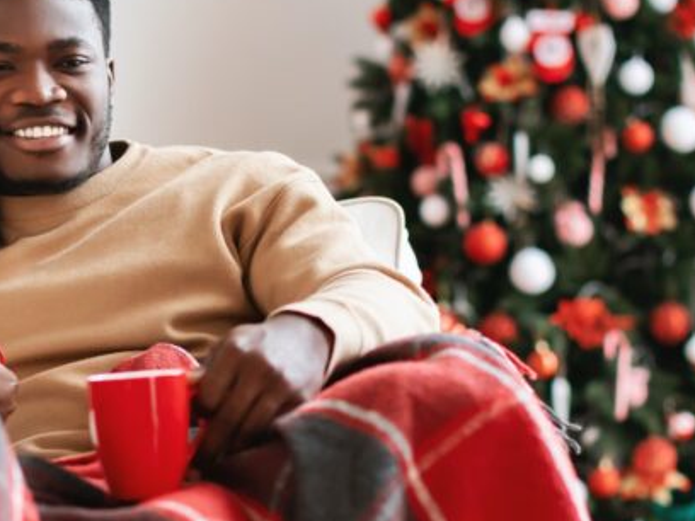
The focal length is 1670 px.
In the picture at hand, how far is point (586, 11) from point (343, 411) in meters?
1.89

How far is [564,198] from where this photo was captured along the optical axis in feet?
10.0

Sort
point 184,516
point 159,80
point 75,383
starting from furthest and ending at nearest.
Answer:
point 159,80 → point 75,383 → point 184,516

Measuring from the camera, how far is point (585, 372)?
3.03 meters

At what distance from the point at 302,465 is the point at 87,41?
852 millimetres

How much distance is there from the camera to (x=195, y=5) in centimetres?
369

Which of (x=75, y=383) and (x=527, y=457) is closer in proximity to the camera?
(x=527, y=457)

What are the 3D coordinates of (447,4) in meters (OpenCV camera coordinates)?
(0.18, -0.48, 3.12)

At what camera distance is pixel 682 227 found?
3.07 meters

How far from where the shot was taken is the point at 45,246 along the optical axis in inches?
75.2

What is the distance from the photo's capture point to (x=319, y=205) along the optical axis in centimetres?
186

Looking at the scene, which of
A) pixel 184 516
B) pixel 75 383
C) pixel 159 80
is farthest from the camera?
pixel 159 80

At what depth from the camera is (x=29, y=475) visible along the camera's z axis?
1.35 meters

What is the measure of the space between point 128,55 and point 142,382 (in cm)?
240

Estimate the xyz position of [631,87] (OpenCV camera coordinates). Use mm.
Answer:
(506, -308, 3017)

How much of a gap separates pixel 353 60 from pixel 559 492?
228 cm

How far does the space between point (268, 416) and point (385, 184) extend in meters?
1.82

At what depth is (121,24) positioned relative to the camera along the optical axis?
361 cm

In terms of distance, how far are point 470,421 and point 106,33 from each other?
0.94m

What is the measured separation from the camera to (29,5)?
1.94 m

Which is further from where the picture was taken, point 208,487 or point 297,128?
point 297,128

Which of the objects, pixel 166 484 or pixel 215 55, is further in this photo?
pixel 215 55

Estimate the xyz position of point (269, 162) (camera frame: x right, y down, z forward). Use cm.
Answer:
(-9, -12, 198)
